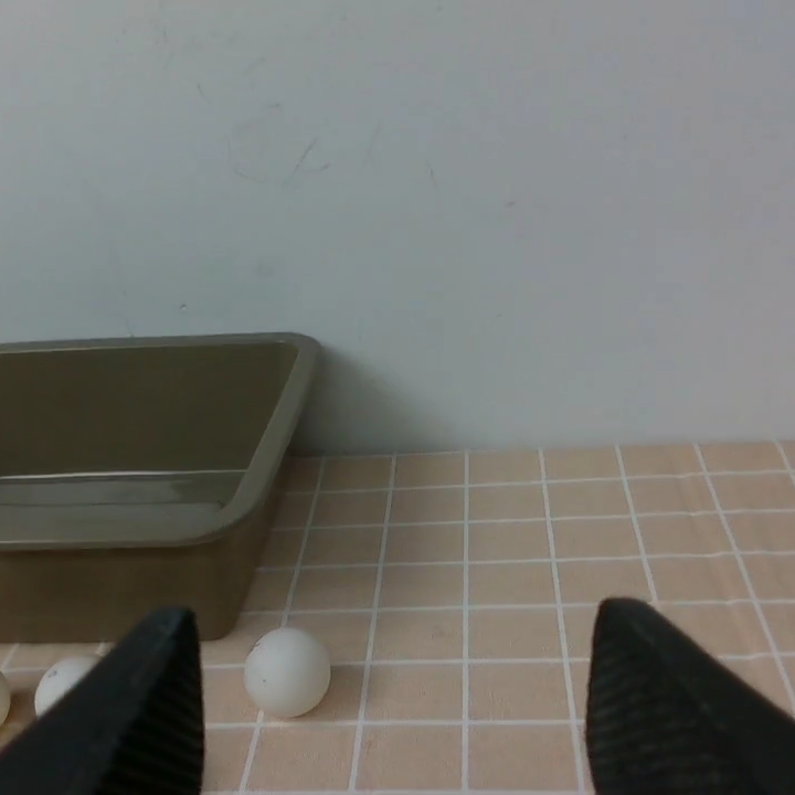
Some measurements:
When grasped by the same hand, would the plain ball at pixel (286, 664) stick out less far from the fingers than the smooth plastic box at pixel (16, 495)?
yes
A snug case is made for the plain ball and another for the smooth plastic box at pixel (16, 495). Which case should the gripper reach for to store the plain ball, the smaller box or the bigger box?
the smaller box
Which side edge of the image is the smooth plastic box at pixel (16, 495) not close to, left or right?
right
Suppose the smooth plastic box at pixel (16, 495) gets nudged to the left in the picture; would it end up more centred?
no
